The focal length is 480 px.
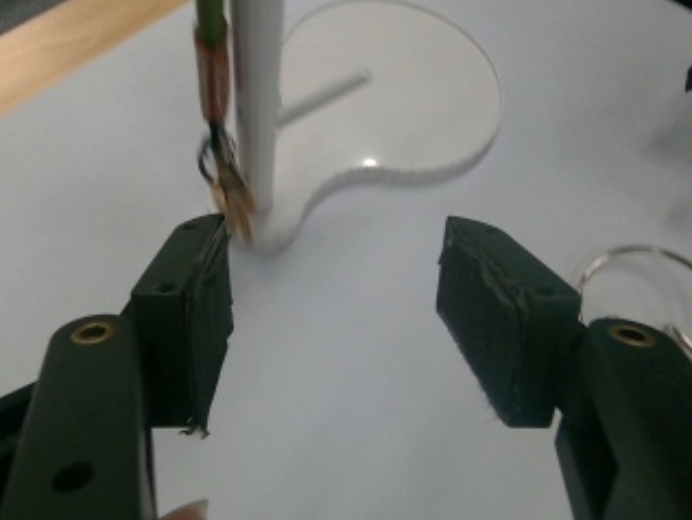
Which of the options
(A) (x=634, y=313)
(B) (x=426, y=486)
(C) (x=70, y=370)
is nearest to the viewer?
(C) (x=70, y=370)

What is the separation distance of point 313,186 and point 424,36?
170 millimetres

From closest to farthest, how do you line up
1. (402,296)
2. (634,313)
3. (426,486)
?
1. (426,486)
2. (402,296)
3. (634,313)

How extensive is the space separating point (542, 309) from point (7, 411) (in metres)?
0.085

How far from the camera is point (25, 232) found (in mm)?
263

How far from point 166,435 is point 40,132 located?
213mm

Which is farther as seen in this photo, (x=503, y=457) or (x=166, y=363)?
(x=503, y=457)

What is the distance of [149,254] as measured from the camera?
0.893ft

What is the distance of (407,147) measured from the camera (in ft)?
1.061

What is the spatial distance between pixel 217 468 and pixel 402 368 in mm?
113

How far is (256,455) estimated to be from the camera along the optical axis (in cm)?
23.8

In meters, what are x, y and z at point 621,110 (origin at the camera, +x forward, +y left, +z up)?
(0.396, -0.218, 0.120)

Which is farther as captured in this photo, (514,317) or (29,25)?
(29,25)

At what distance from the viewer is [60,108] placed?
0.995 feet

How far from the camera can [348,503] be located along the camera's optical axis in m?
0.238

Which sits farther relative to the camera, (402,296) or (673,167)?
(673,167)

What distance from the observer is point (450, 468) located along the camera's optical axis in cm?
25.4

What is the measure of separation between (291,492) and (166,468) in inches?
2.48

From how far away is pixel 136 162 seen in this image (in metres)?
0.296

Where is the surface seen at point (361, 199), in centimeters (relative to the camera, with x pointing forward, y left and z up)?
(31.5, -0.9, 4.0)

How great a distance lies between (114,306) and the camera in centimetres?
25.6

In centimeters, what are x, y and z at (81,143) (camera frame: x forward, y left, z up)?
(29.5, 17.3, 7.6)

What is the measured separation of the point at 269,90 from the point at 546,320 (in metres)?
0.158
